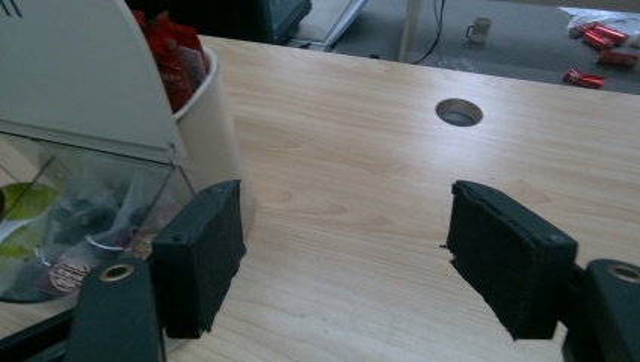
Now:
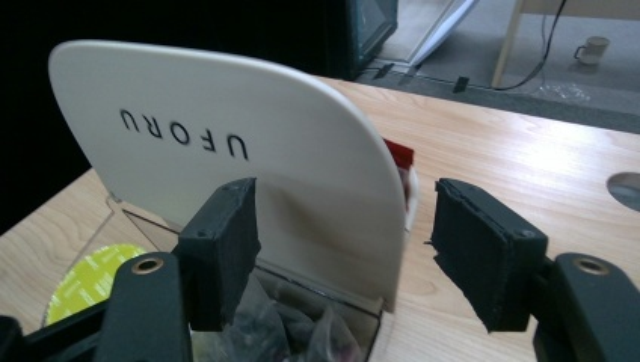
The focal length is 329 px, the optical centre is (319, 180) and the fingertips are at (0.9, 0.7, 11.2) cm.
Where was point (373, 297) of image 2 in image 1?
[165, 149]
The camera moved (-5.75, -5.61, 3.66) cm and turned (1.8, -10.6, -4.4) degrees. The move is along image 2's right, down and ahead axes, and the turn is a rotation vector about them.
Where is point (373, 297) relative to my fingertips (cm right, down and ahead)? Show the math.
Match in image 1: (165, 149)
Lens distortion: small
Without the rotation = (165, 149) rotated by (-1.8, 10.6, 4.4) degrees = (236, 152)
Shift in y = 152 - 297 = -145 px
Pixels from centre = 152 - 180 = -28 px
Depth = (focal length * move down - pixels from centre * move ahead) / shift = (329 * (-5.61) - (-28) * 3.66) / (-145) = (-1845.69 - (-102.48)) / (-145) = -1743.21 / (-145) = 12.0 cm
Right of the camera = (x - centre x) * depth / focal length = (373 - 319) * 12.0 / 329 = 2.0 cm
Down from the camera = (y - centre y) * depth / focal length = (297 - 180) * 12.0 / 329 = 4.3 cm
From the fingertips = (right, down, depth) - fingertips = (2.0, 4.3, 12.0) - (0.9, 0.7, 11.2) = (1.1, 3.6, 0.8) cm
If I closed now, would that point be between the fingertips? no
